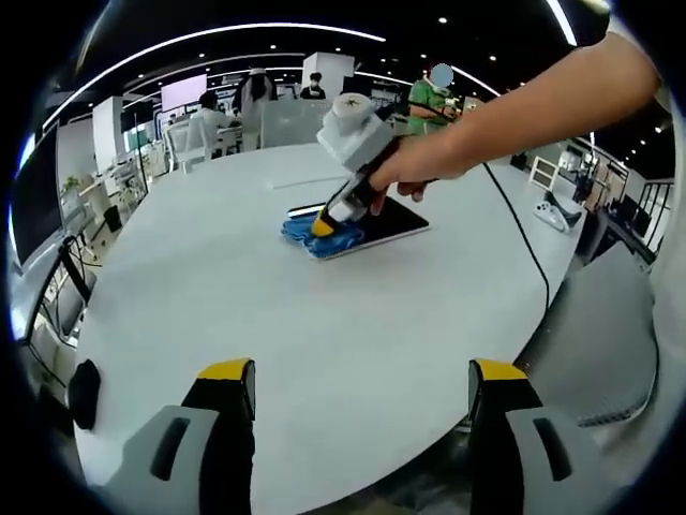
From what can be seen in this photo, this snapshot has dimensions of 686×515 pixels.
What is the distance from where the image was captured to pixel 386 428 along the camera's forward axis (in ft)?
0.508

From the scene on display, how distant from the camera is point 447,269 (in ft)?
1.078

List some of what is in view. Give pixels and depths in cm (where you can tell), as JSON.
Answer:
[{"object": "blue cleaning cloth", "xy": [341, 240], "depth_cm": 33.1}, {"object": "white round table", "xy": [321, 343], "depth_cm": 22.1}, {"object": "dark mirror", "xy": [391, 221]}]

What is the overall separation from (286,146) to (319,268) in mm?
991

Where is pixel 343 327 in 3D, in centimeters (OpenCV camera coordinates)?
(-1.3, 7.1, 23.9)

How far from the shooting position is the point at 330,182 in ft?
1.922

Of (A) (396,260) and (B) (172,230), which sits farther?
(B) (172,230)

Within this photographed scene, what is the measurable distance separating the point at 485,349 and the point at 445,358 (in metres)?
0.056

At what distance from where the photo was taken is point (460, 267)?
1.098ft

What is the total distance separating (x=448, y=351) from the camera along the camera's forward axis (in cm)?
21.8

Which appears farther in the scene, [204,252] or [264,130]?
[264,130]

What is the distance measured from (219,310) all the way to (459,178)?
2.828 feet

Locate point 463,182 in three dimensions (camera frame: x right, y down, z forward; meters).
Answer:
(0.391, -0.287, 0.727)

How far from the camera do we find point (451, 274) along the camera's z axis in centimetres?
32.1

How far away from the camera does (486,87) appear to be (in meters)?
4.030

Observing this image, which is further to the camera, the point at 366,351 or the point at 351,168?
the point at 351,168

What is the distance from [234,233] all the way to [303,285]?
0.639ft

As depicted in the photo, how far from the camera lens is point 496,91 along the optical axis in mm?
4039
